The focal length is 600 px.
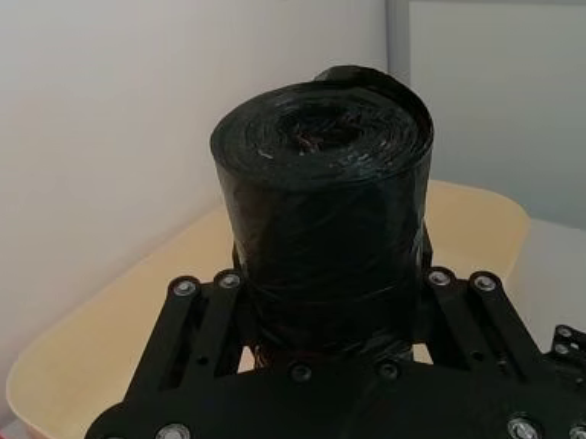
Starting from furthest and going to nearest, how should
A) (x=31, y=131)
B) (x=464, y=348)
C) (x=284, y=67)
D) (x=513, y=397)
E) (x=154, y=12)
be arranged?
1. (x=284, y=67)
2. (x=154, y=12)
3. (x=31, y=131)
4. (x=464, y=348)
5. (x=513, y=397)

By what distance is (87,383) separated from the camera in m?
0.445

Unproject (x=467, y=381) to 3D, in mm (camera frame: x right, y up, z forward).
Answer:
(34, -32, 119)

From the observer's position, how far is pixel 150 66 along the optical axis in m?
0.502

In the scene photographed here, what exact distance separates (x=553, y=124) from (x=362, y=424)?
711mm

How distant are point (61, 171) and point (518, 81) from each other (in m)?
0.554

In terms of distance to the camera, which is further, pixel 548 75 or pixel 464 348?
pixel 548 75

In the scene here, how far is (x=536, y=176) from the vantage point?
2.531 feet

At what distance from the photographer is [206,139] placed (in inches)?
22.74

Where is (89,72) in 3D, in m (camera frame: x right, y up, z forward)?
(-0.155, 0.112, 0.455)

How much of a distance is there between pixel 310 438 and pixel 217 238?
468 mm

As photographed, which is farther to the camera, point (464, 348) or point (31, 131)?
point (31, 131)

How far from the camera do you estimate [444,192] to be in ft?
1.946

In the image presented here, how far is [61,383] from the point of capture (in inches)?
16.77

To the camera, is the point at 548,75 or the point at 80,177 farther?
the point at 548,75

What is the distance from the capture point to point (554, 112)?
72.4 centimetres

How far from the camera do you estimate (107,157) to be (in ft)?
1.596

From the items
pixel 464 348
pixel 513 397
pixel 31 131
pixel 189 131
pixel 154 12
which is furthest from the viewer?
pixel 189 131

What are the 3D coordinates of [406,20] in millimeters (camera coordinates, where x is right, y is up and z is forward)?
(154, 269, 792)

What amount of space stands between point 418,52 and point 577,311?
40.0 centimetres

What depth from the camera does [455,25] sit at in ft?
2.480

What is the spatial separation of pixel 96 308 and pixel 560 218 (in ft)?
1.948

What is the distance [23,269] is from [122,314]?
81 mm
